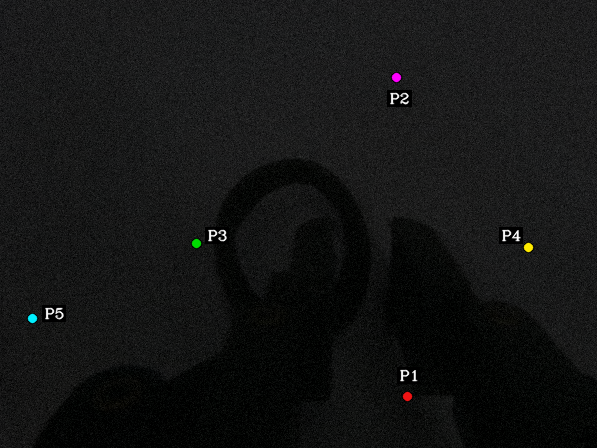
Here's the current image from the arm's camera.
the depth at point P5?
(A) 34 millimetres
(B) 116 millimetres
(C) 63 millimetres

B

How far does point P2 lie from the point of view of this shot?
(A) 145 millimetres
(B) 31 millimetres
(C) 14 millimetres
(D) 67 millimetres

A

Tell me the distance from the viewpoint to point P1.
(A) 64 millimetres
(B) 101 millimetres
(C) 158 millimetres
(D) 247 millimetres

B

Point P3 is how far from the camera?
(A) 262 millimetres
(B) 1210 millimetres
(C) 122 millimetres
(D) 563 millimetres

C

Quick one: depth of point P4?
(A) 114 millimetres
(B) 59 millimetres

A

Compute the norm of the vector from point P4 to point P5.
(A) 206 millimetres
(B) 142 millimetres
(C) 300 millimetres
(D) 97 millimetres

B

